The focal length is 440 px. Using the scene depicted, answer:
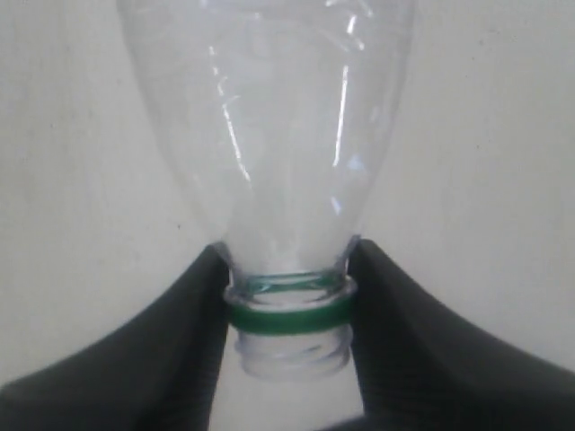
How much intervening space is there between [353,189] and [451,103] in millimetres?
67

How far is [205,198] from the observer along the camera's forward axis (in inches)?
9.72

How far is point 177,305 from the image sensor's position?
91mm

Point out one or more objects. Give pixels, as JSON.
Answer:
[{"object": "green ring", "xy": [287, 316]}]

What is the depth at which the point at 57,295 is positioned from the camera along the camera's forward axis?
0.849ft

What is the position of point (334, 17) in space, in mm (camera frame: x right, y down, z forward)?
(26, -94, 235)

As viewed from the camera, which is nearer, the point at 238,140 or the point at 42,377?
the point at 42,377

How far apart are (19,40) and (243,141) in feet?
0.441

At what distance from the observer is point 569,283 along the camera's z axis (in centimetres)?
23.7

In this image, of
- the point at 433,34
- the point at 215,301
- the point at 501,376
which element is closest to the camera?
the point at 501,376

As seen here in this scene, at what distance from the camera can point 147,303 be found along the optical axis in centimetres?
25.6

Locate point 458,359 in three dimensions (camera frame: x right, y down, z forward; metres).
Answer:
(0.027, 0.026, 0.070)

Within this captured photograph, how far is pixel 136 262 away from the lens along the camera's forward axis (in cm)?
25.4

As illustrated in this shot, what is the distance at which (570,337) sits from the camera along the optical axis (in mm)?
239

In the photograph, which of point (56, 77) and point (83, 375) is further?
point (56, 77)

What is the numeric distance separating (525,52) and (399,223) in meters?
0.107

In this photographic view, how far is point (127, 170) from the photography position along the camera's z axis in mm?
248

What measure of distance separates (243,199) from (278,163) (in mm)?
28
